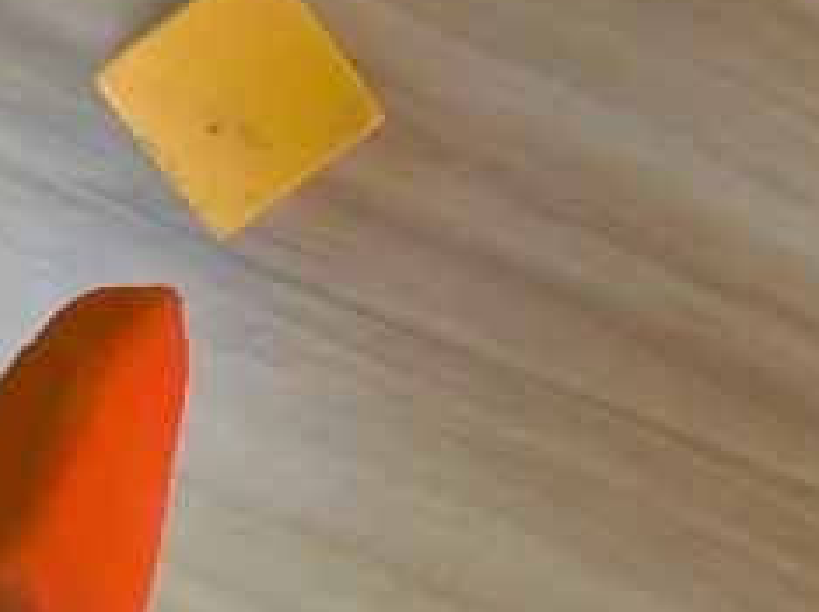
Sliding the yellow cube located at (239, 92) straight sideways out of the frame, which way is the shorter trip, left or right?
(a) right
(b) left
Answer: b
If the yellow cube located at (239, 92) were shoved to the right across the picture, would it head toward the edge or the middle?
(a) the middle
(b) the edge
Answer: a
